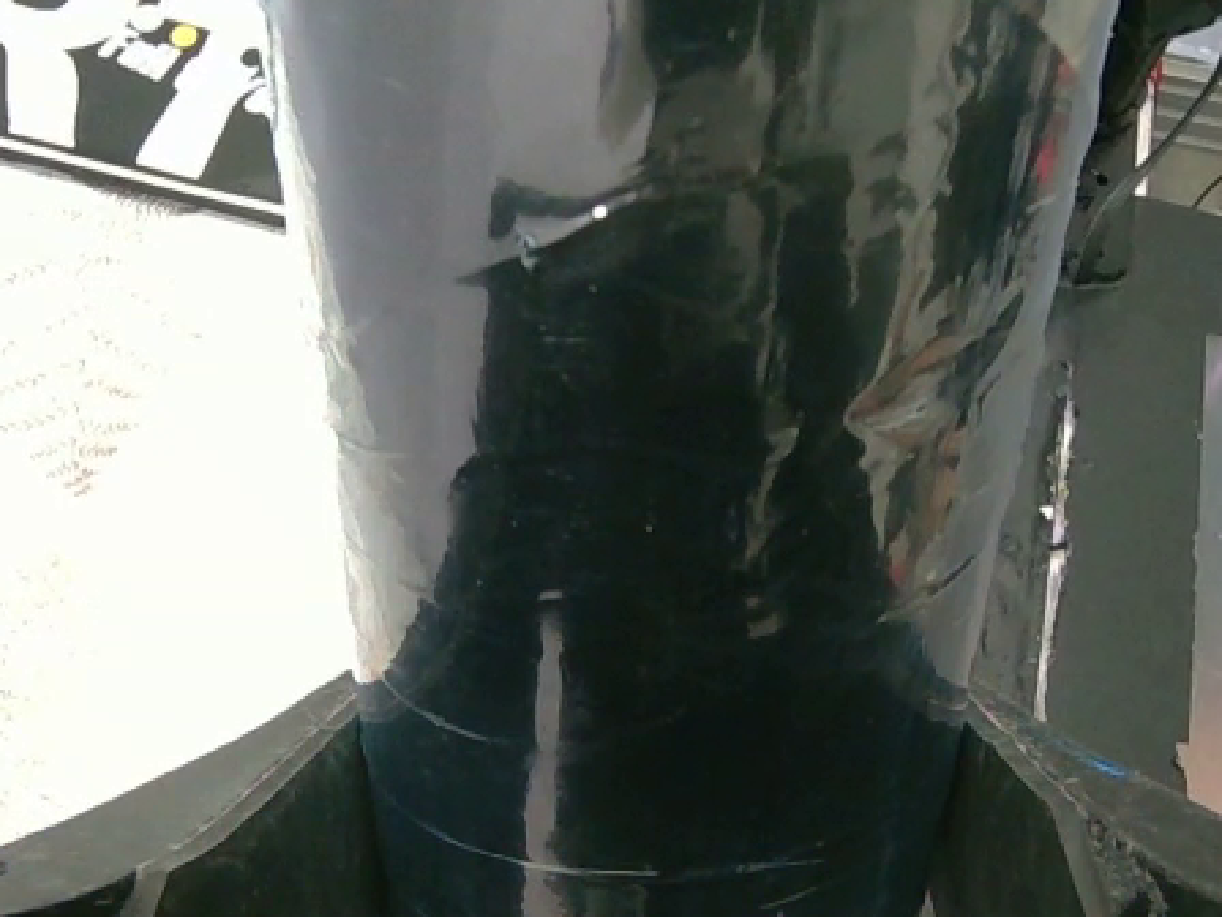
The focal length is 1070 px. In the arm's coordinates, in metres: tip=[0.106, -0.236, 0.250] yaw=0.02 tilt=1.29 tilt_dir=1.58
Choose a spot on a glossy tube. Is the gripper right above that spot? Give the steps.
Glossy tube: at (683, 176)
Where the gripper would land: (667, 677)
Error right in the image ≈ -0.002 m
Error up in the image ≈ 0.005 m
Image right, in the arm's axes = (cos(yaw), sin(yaw)) = (cos(0.02), sin(0.02)) = (1.000, 0.020)
Image up, in the arm's axes = (-sin(yaw), cos(yaw)) = (-0.020, 1.000)
Move = error right × image right + error up × image up = -0.002 × (1.000, 0.020) + 0.005 × (-0.020, 1.000) = (-0.002, 0.005) m
New position = tip + move = (0.106, -0.236) + (-0.002, 0.005) = (0.104, -0.231) m
Distance to move = √((-0.002)² + 0.005²) = 0.005 m
Lined up (within 0.02 m)? 0.005 < 0.02, so yes
